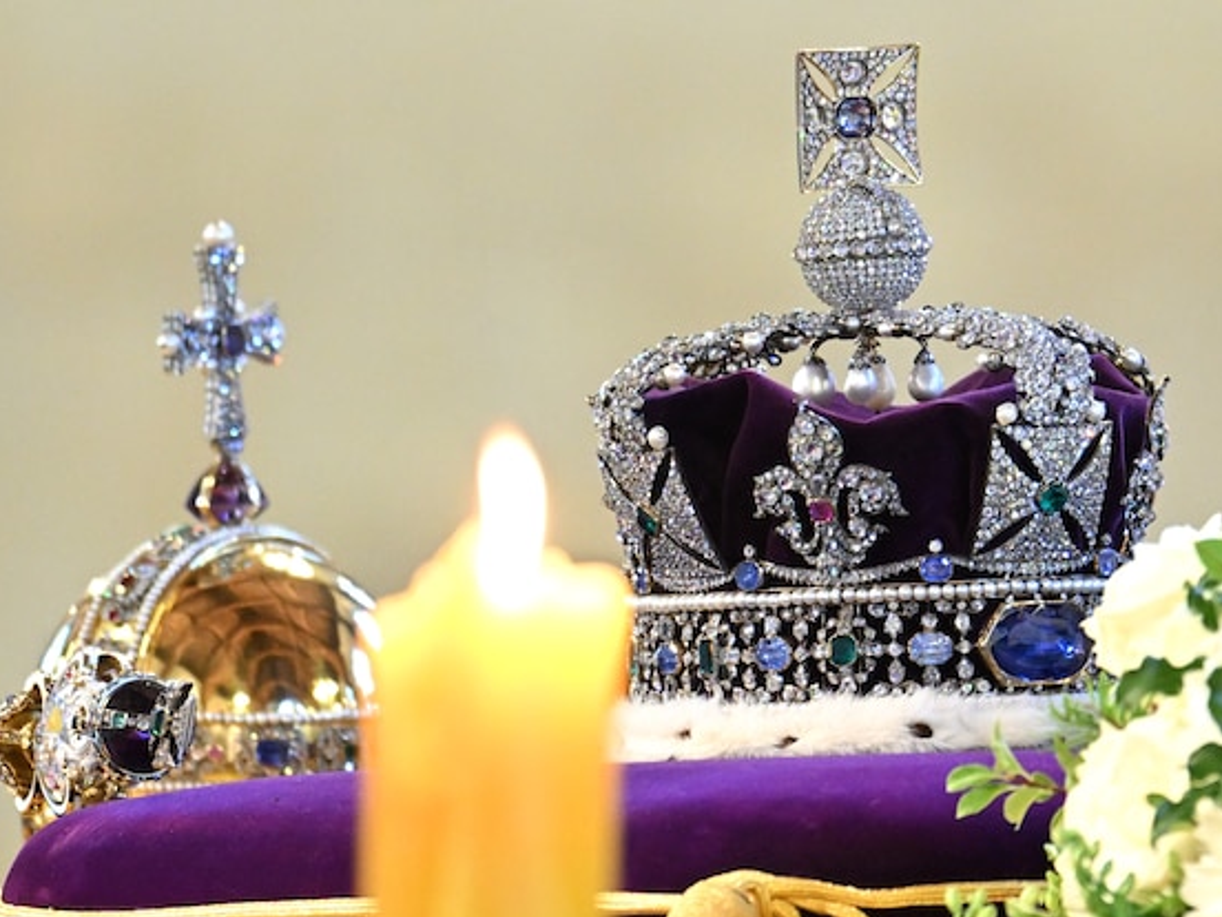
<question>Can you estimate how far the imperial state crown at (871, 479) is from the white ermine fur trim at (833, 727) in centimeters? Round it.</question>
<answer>12 centimetres</answer>
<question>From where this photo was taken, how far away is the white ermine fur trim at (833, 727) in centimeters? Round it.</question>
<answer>184 centimetres</answer>
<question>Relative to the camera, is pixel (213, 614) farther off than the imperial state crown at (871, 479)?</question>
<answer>yes</answer>
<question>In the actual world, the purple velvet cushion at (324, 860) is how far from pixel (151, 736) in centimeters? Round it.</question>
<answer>24 centimetres</answer>
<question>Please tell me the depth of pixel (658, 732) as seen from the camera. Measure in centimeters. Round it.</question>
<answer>191 centimetres</answer>
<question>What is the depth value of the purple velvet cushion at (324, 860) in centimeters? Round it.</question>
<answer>166 centimetres</answer>
